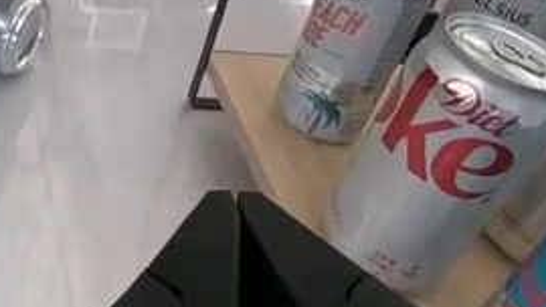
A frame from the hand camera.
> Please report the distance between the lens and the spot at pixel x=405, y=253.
Relative to the camera, the spot at pixel x=405, y=253 sits at a depth of 30.6 cm.
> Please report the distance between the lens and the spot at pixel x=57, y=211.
Along the camera's viewing axis, the spot at pixel x=57, y=211 is 35.1 cm out.
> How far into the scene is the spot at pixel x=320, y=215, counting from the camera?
The distance from the camera to the spot at pixel x=320, y=215 is 35.2 cm.
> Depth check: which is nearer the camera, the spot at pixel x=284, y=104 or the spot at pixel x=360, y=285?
The spot at pixel x=284, y=104 and the spot at pixel x=360, y=285 differ in depth, and the closer of them is the spot at pixel x=360, y=285.
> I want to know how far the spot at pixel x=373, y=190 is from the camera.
The scene depth at the spot at pixel x=373, y=190 is 30.2 cm.
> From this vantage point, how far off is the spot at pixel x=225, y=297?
The z-distance from the camera to the spot at pixel x=225, y=297 is 7.1 cm.
